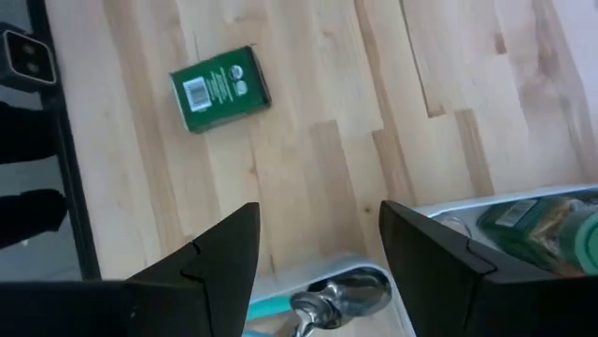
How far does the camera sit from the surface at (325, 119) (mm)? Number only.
302
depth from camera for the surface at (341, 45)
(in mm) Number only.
303
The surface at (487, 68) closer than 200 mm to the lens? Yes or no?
no
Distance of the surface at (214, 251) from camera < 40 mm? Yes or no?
no
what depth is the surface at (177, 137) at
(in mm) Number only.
313
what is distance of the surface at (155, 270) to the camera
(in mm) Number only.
62
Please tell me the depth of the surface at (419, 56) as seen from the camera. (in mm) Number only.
297
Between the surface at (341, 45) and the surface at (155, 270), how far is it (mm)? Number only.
289
